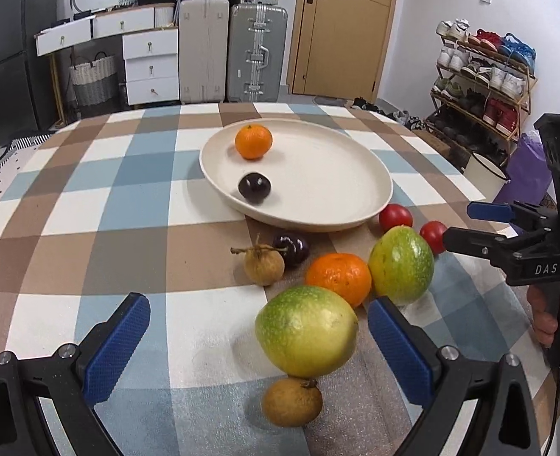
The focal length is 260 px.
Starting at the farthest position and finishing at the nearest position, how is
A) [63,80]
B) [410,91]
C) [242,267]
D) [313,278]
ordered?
[410,91] > [63,80] > [242,267] > [313,278]

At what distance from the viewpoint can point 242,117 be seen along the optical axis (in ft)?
1.41

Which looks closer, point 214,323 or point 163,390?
point 163,390

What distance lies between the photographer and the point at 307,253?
0.21 m

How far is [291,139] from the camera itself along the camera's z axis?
362 mm

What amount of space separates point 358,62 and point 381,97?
0.49 meters

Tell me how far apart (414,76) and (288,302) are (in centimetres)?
263.8

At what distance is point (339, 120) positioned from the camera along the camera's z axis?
19.16 inches

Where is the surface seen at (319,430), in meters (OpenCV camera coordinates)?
(0.028, 0.128, 0.128)

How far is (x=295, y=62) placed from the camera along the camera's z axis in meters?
2.04

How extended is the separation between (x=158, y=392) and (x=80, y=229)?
0.17m

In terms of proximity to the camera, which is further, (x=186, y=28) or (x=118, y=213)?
(x=186, y=28)

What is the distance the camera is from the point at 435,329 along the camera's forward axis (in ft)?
0.63

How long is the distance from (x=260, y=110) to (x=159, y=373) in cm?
45.7

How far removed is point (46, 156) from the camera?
274mm

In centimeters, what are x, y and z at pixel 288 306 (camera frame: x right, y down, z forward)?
(0.5, 4.2, 13.5)

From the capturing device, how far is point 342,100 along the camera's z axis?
90.30 inches

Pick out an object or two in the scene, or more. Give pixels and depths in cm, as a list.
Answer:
- counter [53,216]: 20.3 cm
- orange mandarin [253,141]: 29.3 cm
- cream plate [333,182]: 31.2 cm
- dark plum [254,188]: 24.3 cm
- yellow-green passion fruit [307,331]: 12.4 cm
